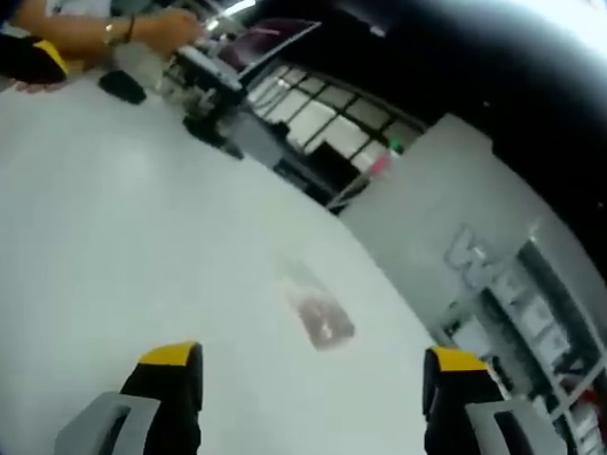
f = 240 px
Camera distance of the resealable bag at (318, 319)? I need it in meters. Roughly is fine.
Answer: 0.31 meters
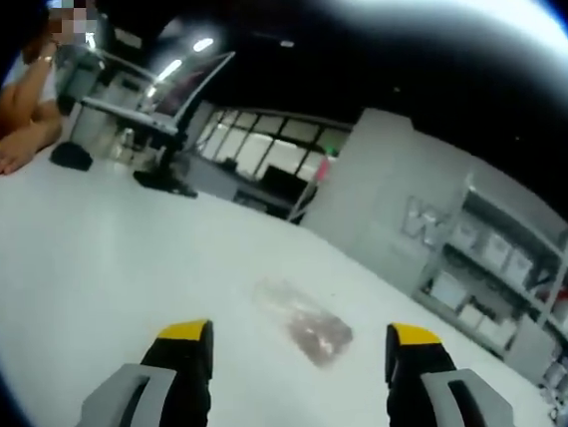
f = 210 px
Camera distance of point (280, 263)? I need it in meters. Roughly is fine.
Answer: 0.42 meters
